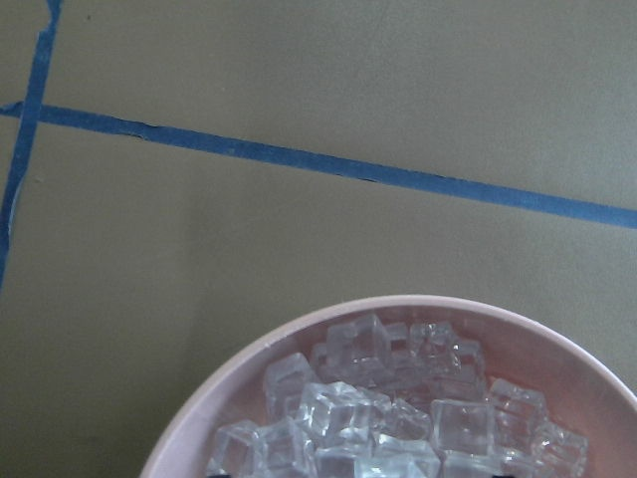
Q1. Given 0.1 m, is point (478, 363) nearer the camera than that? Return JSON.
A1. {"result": false}

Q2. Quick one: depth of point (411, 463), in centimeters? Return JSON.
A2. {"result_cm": 19.4}

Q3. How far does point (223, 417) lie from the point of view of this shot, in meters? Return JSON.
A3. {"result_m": 0.209}

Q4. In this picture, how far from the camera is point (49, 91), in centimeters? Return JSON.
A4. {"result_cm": 25.6}

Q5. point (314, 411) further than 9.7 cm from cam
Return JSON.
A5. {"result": true}

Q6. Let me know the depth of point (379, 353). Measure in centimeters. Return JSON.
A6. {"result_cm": 20.1}

